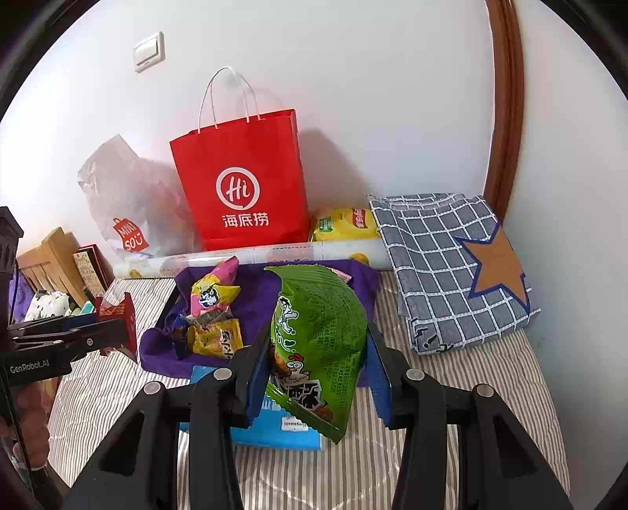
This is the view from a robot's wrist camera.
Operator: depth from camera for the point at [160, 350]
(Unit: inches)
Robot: 11.9 in
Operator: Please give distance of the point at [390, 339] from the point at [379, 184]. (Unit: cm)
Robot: 34.4 cm
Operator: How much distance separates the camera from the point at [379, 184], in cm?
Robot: 51.0 cm
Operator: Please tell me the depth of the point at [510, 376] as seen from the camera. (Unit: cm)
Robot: 24.7 cm
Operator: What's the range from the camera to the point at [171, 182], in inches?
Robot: 19.1 in
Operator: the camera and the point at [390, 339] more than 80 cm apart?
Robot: no
